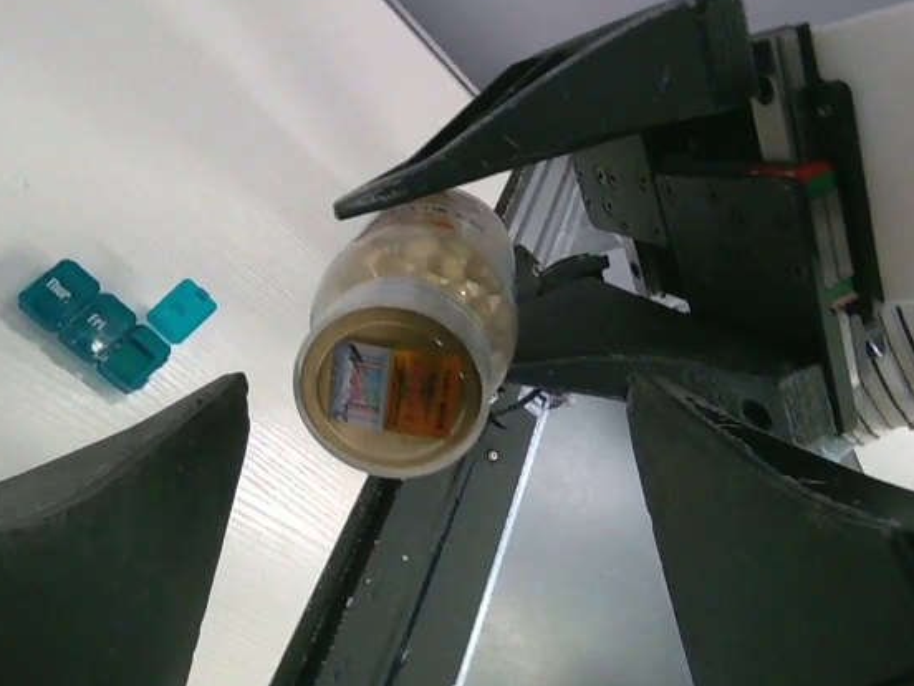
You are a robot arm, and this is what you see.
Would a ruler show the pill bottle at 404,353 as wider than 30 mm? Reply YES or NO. YES
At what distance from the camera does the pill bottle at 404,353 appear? 128 mm
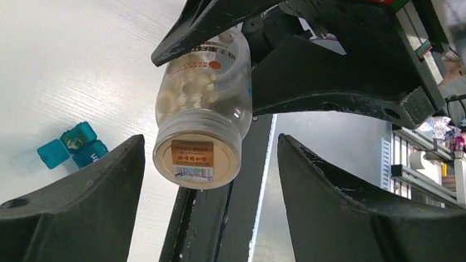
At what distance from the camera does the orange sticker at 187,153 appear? 145 mm
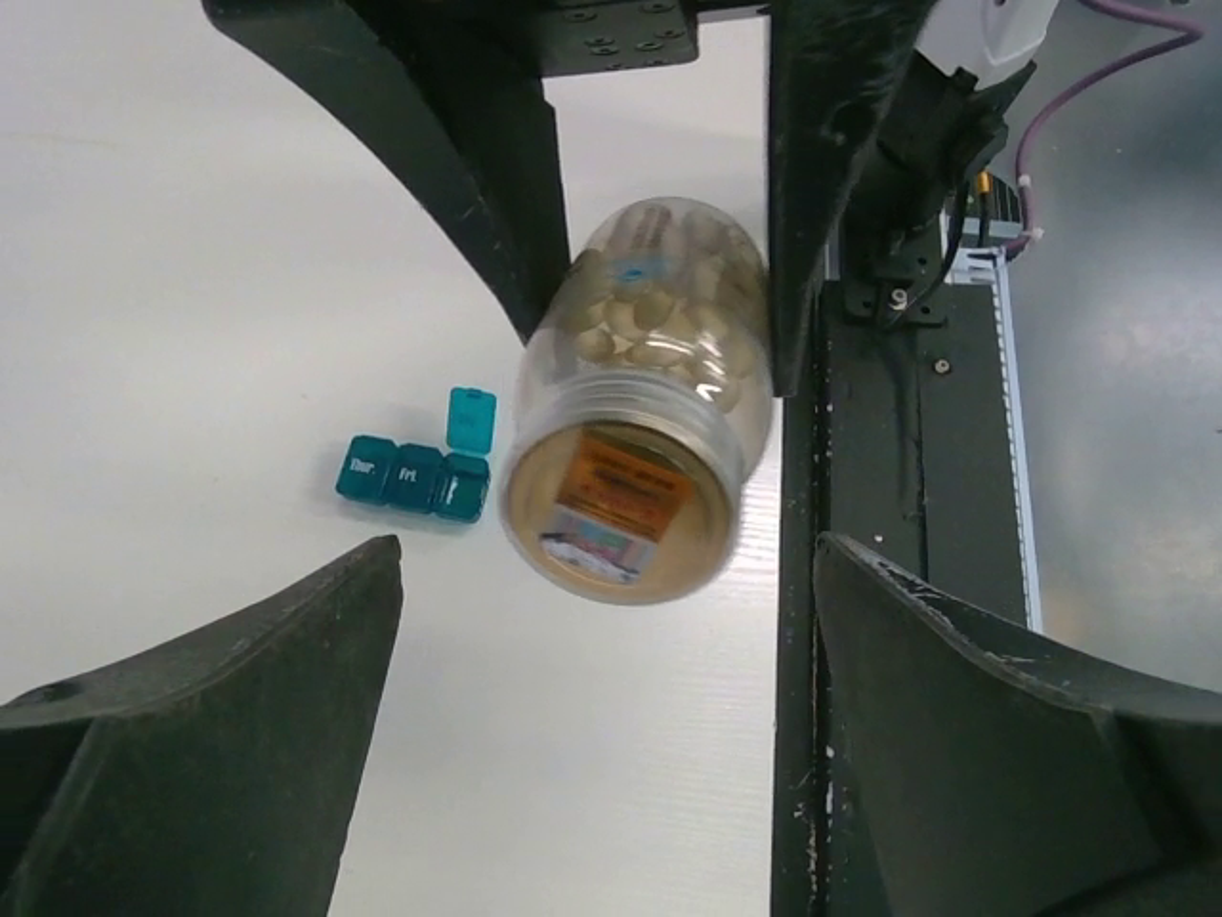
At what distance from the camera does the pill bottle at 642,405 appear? 116 mm
